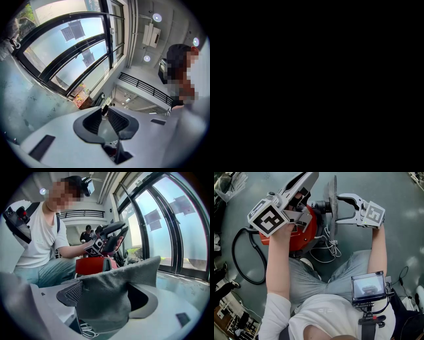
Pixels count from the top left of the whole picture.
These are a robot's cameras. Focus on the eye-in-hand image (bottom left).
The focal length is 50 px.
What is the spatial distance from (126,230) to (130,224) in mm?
1903

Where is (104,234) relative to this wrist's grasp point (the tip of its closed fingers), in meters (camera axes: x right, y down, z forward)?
(0.006, -0.137, 0.070)

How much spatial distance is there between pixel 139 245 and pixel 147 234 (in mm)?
390

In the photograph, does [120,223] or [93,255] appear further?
[93,255]

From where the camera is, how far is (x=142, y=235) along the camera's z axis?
110.8 cm

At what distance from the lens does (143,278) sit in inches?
2.99

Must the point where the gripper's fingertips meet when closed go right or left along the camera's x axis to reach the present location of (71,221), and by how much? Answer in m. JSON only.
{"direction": "left", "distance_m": 1.869}

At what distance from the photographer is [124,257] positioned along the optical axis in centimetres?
196.9

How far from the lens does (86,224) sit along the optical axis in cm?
239.0

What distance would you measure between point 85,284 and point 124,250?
206.2 centimetres

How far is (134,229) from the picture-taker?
4.424 feet

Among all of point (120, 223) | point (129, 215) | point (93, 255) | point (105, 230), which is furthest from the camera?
point (129, 215)

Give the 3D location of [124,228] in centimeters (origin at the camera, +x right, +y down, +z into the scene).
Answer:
(6.8, -9.5, 14.8)

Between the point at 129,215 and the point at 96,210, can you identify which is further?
the point at 96,210

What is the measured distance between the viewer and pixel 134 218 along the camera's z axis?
124.4 cm

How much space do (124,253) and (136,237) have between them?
792 millimetres

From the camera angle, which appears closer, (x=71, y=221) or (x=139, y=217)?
(x=139, y=217)

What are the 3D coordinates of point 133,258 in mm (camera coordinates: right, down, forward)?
(916, 36, 1459)

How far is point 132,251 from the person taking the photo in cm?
158.1

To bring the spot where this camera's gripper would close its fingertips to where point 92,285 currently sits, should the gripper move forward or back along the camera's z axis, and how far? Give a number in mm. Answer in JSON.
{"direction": "back", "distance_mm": 23}

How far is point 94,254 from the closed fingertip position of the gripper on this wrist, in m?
0.117

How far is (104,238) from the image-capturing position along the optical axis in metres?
0.191

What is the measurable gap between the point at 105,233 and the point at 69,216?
12.110 feet

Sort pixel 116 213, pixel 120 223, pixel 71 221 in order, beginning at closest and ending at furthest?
pixel 120 223, pixel 116 213, pixel 71 221

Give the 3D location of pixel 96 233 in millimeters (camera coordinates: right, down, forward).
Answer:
(-33, -94, 186)

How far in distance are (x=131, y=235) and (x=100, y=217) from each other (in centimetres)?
217.5

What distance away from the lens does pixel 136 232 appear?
1319 mm
